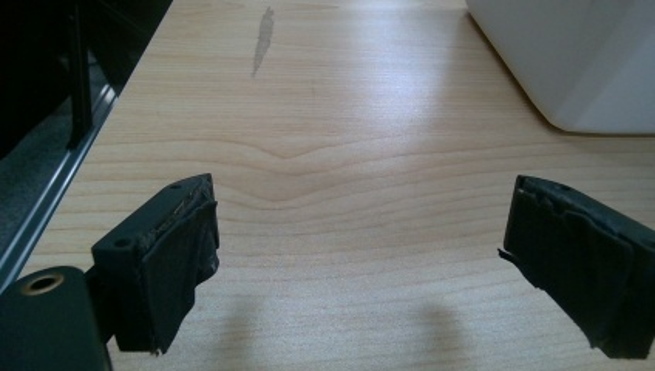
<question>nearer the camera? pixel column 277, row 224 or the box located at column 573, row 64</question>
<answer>pixel column 277, row 224</answer>
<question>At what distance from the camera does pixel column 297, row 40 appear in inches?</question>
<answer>8.9 in</answer>
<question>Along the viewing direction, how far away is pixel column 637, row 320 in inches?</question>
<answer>2.4 in</answer>
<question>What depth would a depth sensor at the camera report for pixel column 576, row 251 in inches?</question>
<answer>2.8 in</answer>
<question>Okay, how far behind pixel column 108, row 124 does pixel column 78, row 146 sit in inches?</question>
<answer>36.5 in</answer>
